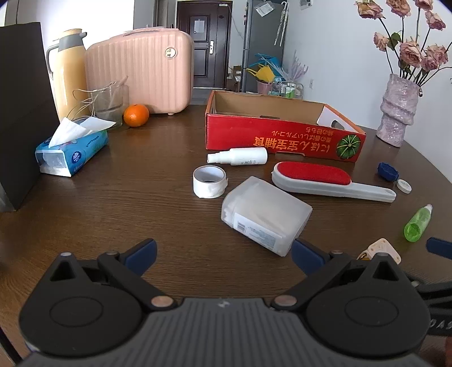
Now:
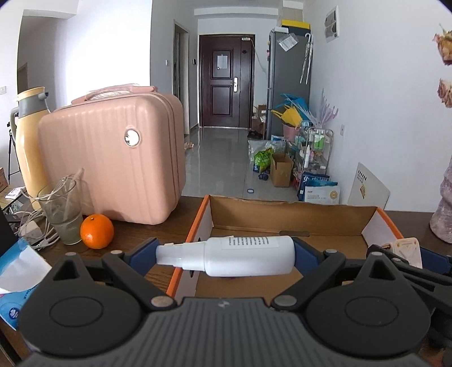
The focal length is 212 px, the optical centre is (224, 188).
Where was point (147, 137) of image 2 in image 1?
[181, 52]
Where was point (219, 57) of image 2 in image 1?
[196, 22]
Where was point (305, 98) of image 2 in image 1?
[278, 58]
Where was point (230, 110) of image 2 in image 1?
[205, 71]
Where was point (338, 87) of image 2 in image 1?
[309, 48]
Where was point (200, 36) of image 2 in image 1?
[179, 2]
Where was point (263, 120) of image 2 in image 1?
[238, 80]
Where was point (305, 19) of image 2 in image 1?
out of view
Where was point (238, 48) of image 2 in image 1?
[214, 13]
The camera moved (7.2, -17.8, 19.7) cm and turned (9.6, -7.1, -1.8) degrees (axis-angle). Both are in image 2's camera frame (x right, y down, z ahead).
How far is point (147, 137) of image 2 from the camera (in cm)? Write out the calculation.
Same point in image 1: (181, 52)
Lens distortion: too large to triangulate
Depth ≈ 28.7 cm
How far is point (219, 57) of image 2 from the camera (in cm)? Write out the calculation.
Same point in image 1: (196, 22)
Lens distortion: too large to triangulate
Depth ≈ 382.5 cm
